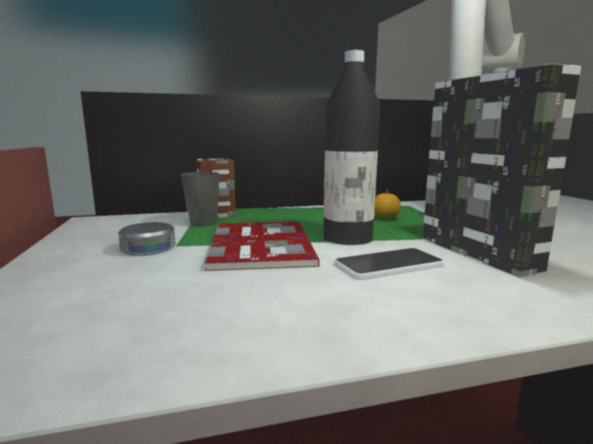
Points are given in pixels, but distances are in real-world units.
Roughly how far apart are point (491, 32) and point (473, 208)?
1.607 feet

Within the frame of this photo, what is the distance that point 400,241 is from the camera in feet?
2.186

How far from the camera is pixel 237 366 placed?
0.312 m

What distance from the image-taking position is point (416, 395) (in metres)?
0.317

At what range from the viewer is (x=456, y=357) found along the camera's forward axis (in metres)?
0.327

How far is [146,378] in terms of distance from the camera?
297mm

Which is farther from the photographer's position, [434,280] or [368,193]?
[368,193]

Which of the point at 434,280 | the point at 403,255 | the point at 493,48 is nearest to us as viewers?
the point at 434,280

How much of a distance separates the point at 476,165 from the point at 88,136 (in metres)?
0.960

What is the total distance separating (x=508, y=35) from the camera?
0.827 meters

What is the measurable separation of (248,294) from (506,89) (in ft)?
1.385

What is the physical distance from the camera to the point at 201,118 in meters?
1.088

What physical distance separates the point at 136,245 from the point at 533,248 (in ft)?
1.832

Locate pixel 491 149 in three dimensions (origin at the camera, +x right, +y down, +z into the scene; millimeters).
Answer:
(269, -101, 525)

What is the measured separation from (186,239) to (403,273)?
376mm

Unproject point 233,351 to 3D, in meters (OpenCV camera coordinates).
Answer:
(-0.055, 0.114, 0.334)

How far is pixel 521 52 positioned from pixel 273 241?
748 mm

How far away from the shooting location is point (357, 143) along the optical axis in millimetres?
602

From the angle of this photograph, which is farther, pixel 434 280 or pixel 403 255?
pixel 403 255

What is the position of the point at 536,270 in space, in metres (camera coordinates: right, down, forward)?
(0.321, 0.065, 0.510)

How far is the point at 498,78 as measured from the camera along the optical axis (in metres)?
0.506

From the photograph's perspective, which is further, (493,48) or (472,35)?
(493,48)

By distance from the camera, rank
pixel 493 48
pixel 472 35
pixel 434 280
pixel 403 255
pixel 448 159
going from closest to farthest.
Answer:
pixel 434 280 → pixel 403 255 → pixel 448 159 → pixel 472 35 → pixel 493 48
